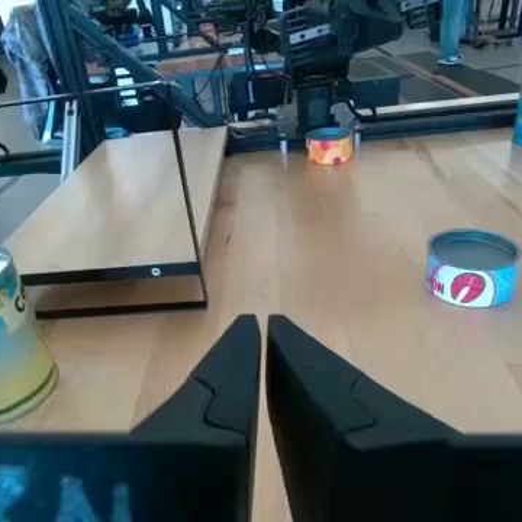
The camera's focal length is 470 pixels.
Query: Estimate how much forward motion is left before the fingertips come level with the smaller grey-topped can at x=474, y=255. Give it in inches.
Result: roughly 9.5 in
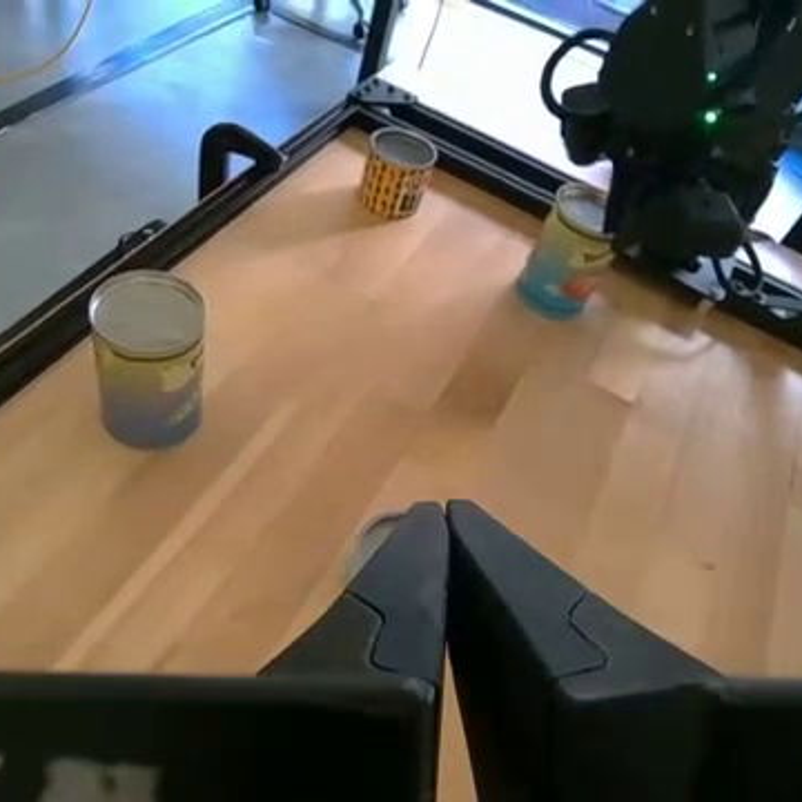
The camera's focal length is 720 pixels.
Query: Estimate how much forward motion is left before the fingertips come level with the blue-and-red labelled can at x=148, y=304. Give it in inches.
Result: roughly 13.1 in
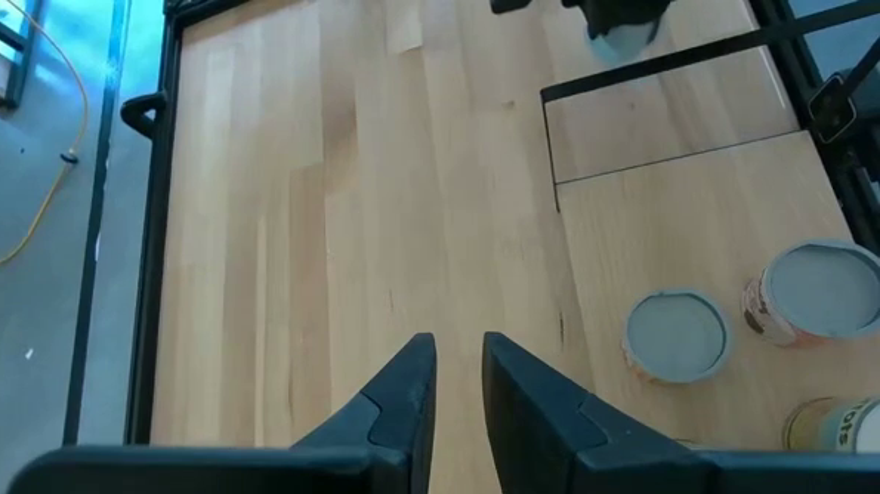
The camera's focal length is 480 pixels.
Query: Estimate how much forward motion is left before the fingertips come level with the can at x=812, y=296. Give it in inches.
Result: roughly 7.2 in
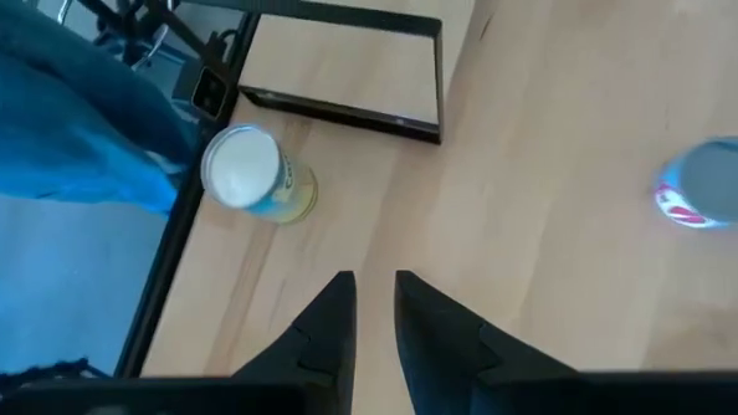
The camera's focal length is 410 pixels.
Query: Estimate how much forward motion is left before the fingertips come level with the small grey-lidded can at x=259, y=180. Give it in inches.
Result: roughly 8.1 in
